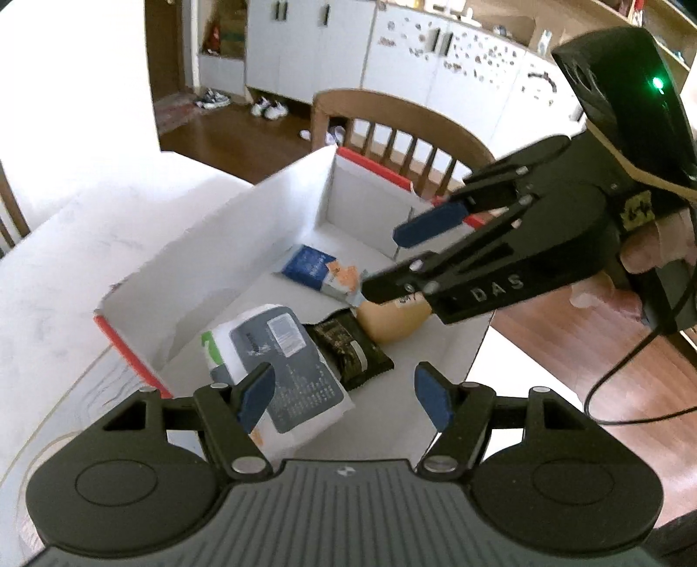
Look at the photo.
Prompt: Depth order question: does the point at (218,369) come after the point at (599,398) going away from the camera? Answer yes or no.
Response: No.

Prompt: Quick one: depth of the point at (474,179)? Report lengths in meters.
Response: ~0.197 metres.

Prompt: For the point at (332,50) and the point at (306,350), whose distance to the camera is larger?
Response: The point at (332,50).

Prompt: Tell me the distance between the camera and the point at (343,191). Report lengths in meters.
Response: ~0.358 metres.

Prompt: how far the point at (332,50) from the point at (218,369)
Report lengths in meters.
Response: ~2.035 metres.

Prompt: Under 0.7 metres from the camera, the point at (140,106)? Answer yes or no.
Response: No.

